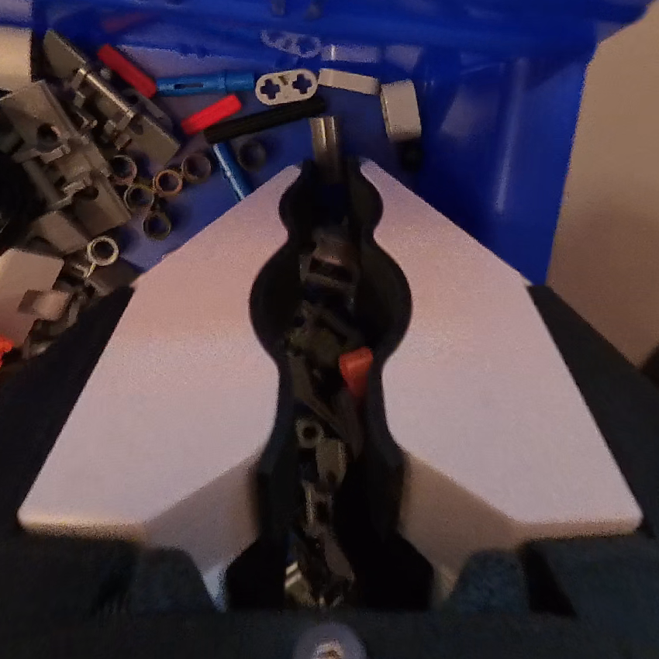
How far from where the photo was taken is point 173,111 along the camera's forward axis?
15.2cm

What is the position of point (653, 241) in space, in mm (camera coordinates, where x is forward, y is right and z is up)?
(179, 94, 27)

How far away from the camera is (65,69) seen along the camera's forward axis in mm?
136

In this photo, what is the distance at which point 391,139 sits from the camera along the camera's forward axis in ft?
0.502

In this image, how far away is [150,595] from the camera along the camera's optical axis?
62 millimetres

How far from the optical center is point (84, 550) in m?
0.066

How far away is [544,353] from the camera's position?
8.4cm

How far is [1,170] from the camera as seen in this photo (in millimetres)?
131

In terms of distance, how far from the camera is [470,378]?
0.081 metres

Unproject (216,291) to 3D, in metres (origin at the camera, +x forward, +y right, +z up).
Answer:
(0.094, -0.017, 0.007)

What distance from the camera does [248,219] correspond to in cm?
10.8

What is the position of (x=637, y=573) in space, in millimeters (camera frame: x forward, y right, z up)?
(63, 29, -22)
